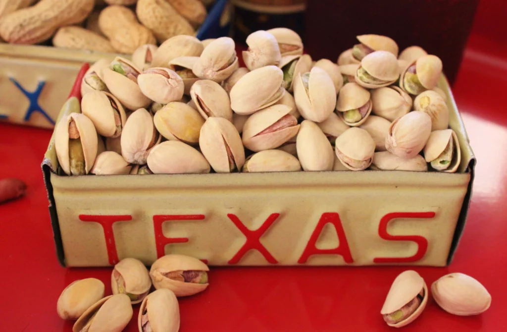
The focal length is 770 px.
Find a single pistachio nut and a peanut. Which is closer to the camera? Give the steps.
Single pistachio nut: at (76, 144), depth ≈ 26.3 cm
Peanut: at (80, 39), depth ≈ 34.9 cm
Comparison: 26.3 < 34.9
Closer to the camera: single pistachio nut
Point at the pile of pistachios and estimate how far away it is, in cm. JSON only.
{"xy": [259, 110], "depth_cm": 27.1}
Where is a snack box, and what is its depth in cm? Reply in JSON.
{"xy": [264, 214], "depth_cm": 26.2}
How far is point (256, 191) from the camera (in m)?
0.258
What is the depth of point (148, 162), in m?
0.260
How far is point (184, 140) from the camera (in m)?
0.266
